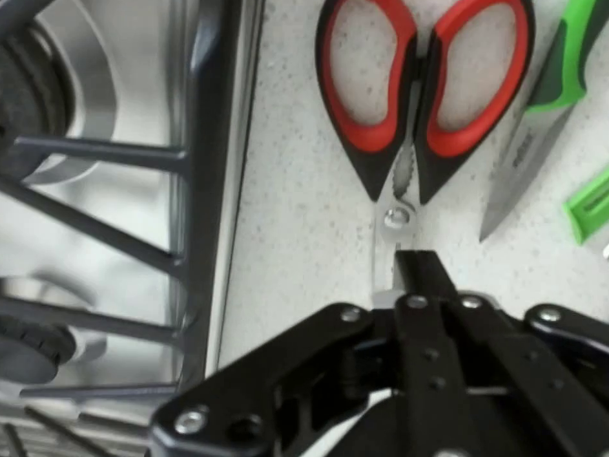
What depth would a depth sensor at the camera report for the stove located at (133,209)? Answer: about 12.3 in
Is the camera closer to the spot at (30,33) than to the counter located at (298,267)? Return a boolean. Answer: true
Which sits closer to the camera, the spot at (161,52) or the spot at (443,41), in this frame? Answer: the spot at (443,41)
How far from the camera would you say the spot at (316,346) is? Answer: about 4.2 in
